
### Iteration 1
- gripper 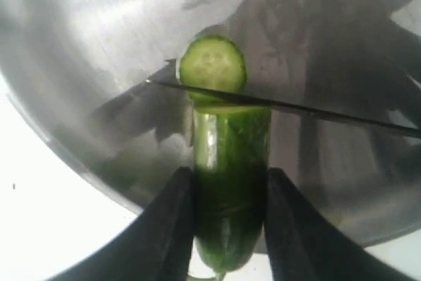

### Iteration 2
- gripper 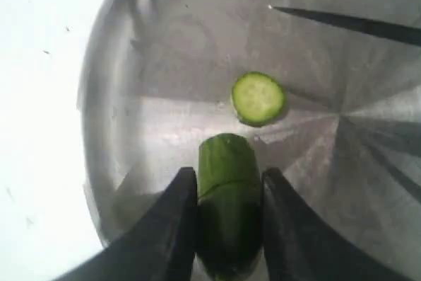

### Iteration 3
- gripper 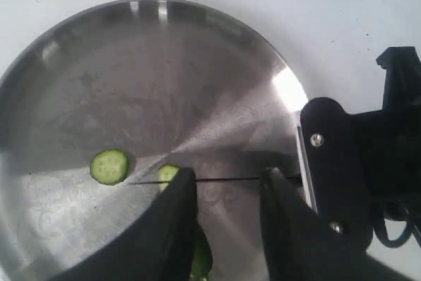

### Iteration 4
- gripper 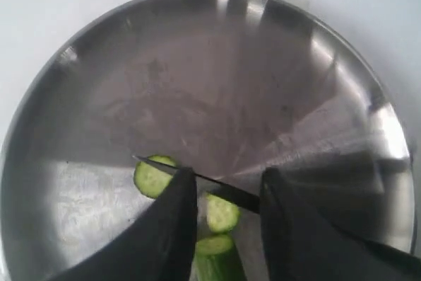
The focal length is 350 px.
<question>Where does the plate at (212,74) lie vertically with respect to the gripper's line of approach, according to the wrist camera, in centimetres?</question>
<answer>up by 0.3 cm</answer>
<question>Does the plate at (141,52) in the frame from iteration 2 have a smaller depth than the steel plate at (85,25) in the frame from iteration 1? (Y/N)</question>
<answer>N</answer>
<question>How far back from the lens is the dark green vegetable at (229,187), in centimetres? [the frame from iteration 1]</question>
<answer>10.2 cm</answer>
